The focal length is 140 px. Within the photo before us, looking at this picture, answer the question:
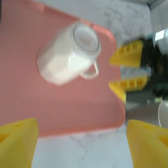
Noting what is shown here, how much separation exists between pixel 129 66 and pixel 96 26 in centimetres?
17.4

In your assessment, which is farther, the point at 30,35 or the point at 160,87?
the point at 30,35

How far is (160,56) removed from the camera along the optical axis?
20.5cm

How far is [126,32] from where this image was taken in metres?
0.465

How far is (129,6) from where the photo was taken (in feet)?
1.714

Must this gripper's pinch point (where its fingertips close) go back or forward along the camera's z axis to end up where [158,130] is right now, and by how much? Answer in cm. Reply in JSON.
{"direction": "back", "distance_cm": 2.0}

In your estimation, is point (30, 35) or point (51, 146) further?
point (30, 35)

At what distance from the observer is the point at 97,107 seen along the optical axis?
32.1 cm

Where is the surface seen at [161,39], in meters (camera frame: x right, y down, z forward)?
(0.087, -0.050, 0.153)

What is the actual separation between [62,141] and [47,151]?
0.108 ft

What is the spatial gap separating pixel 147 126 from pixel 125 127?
302 mm

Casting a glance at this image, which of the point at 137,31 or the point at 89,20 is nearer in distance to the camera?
the point at 89,20

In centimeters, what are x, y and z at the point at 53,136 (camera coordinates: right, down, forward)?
(-5.7, 9.7, 25.2)

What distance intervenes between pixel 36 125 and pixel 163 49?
185 millimetres

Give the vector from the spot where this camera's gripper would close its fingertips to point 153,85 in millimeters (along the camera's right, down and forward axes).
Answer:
(94, -27, 89)

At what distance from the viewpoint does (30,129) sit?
8.3cm

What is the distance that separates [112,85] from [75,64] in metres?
0.068

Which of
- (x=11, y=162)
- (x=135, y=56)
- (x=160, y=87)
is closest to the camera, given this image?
(x=11, y=162)

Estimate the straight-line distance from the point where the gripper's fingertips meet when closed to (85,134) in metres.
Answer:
0.210

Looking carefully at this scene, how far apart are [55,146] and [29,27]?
0.238m

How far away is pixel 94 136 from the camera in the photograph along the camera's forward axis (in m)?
0.302

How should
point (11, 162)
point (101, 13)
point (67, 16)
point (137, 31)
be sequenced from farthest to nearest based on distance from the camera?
point (137, 31), point (101, 13), point (67, 16), point (11, 162)

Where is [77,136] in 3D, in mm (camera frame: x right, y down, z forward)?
(-14, 107, 278)

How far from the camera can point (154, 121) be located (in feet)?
0.917

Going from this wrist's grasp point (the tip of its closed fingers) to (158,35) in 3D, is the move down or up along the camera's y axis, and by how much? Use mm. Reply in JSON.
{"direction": "up", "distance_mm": 82}

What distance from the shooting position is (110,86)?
0.227 meters

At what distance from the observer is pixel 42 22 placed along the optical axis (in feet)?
0.955
